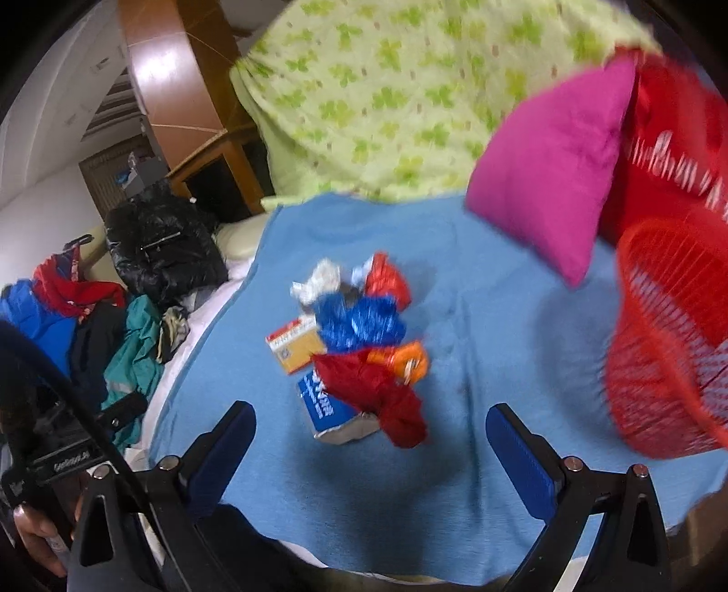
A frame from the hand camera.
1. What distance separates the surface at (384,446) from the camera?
0.249 m.
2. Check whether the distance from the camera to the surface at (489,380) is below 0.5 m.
Yep.
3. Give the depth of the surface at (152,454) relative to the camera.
0.318 m.
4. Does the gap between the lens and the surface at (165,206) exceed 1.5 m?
Nope.
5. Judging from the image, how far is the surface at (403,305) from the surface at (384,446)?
0.181 m.
